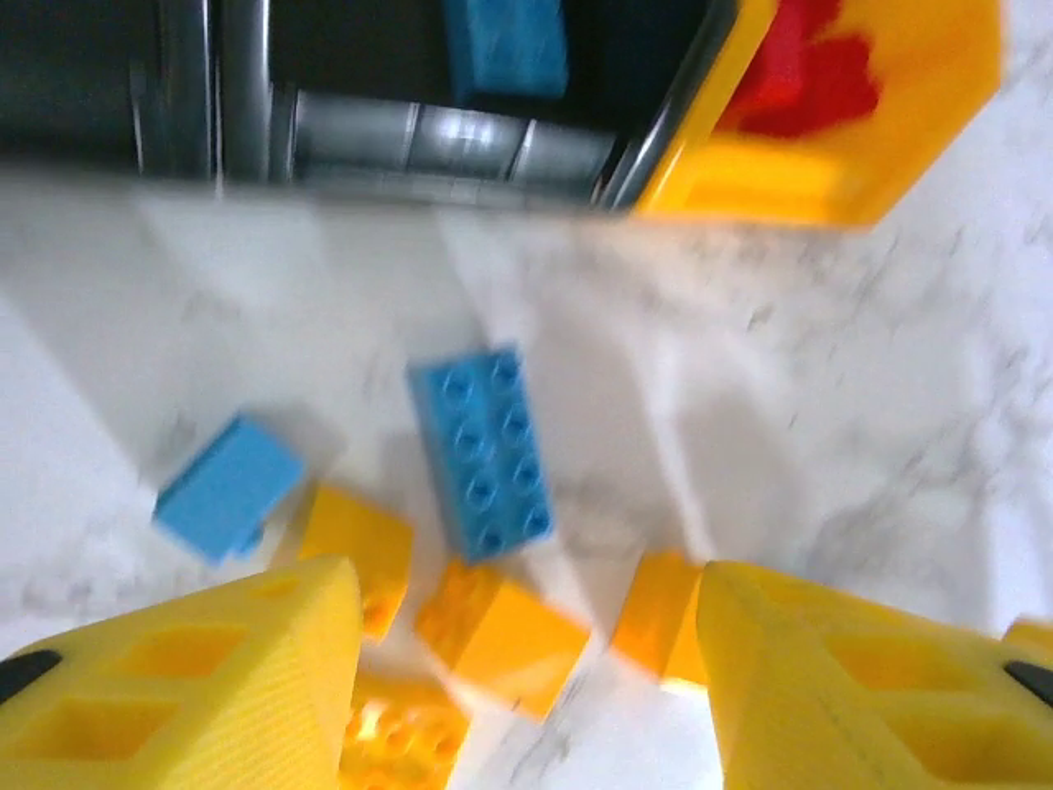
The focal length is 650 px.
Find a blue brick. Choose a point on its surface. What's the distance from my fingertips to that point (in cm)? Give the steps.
Where the fingertips would meet: at (530, 593), depth ≈ 9.5 cm
Blue brick: at (505, 41), depth ≈ 19.3 cm
Forward = object depth - fingertip depth = 19.3 - 9.5 = 9.8 cm
Right of the fingertips ≈ -0.7 cm
Down from the fingertips ≈ -13.6 cm
Total distance = sqrt(forward^2 + right^2 + down^2) = sqrt(9.8^2 + (-0.7)^2 + (-13.6)^2) = 16.8 cm
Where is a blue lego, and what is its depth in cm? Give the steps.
Location: (469, 399)
Opposite edges: (461, 358), (508, 550)
Size in the image = sqrt((508 - 461)^2 + (550 - 358)^2) = 198 px
True size ≈ 6.0 cm
Depth = focal length * true size / size in the image = 650 * 6.0 / 198 = 19.7 cm
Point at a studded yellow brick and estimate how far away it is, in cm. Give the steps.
Location: (491, 629)
Opposite edges: (435, 596), (567, 680)
Size in the image = sqrt((567 - 435)^2 + (680 - 596)^2) = 156 px
True size ≈ 4.8 cm
Depth = focal length * true size / size in the image = 650 * 4.8 / 156 = 20.0 cm
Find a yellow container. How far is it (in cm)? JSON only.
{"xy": [846, 173], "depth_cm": 23.3}
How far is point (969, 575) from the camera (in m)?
0.354
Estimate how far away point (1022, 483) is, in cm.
37.6
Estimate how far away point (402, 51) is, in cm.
19.8
